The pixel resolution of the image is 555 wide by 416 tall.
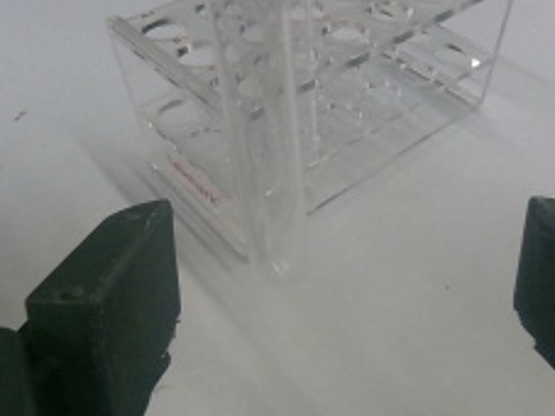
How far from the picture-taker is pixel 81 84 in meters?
0.308

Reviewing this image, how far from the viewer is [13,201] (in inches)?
9.74

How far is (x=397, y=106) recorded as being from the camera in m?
0.240

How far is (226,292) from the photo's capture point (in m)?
0.207

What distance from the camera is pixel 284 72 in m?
0.181

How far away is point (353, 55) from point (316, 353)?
10.8cm

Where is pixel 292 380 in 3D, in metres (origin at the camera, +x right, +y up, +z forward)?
(0.005, -0.060, 0.181)

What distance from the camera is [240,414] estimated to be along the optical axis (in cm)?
17.4

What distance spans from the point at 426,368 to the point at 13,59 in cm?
29.2

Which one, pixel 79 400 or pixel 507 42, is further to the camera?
pixel 507 42

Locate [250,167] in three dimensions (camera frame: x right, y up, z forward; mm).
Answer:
(-9, 14, 185)

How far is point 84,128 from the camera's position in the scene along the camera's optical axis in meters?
0.281

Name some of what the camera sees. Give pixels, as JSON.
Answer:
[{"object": "clear rack", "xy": [343, 67]}, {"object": "clear tube", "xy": [265, 104]}]

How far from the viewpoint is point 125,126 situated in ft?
0.923

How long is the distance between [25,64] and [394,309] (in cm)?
25.9

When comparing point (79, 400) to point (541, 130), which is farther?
point (541, 130)

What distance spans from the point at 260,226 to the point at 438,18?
10.8 centimetres

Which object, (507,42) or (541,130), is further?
(507,42)
